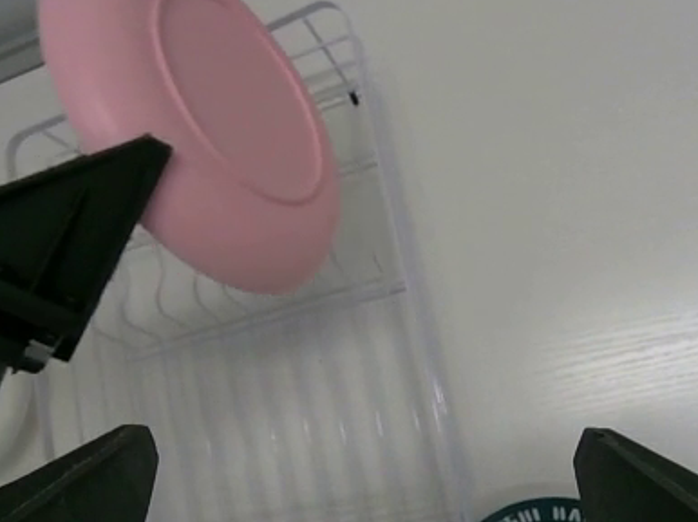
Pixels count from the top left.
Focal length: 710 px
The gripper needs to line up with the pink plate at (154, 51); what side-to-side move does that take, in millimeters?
91 millimeters to the left

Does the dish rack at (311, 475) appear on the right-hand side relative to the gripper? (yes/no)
No

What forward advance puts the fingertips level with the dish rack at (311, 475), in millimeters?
Approx. 218 millimeters

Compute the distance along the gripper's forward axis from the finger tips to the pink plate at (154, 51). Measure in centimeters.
Approx. 22.1 centimeters

